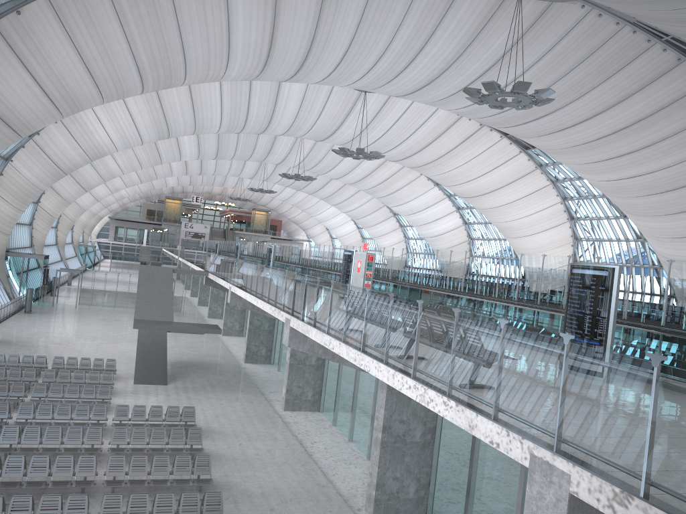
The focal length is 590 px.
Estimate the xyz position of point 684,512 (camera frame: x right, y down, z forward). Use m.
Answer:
(2.29, 1.71, 3.98)

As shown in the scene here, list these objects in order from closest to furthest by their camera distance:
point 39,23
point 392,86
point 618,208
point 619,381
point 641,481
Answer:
point 641,481 → point 619,381 → point 39,23 → point 392,86 → point 618,208

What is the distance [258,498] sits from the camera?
15.5 m

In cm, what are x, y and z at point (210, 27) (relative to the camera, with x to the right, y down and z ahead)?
(-593, -1023, 2648)

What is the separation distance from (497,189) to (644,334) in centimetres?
4545

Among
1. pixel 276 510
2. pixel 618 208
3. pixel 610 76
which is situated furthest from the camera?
pixel 618 208

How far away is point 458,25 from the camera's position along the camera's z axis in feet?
94.1

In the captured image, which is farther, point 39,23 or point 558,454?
point 39,23

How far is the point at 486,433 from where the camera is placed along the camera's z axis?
6248mm

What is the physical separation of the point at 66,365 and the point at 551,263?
68.7 ft

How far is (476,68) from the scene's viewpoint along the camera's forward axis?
31.8 m

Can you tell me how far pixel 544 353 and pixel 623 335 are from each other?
609 centimetres

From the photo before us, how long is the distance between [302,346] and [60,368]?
16606 millimetres

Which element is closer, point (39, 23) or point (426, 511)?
point (426, 511)

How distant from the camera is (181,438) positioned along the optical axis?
18.2 meters

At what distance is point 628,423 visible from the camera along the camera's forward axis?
177 inches

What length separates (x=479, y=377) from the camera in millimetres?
6465

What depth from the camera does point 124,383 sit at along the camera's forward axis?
26.0m

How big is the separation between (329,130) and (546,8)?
24.6 meters

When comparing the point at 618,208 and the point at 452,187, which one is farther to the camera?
the point at 452,187

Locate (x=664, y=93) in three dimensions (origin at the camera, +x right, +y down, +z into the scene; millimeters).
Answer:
(17506, -8908, 32310)

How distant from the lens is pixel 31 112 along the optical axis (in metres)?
26.8

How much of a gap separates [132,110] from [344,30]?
2040 centimetres
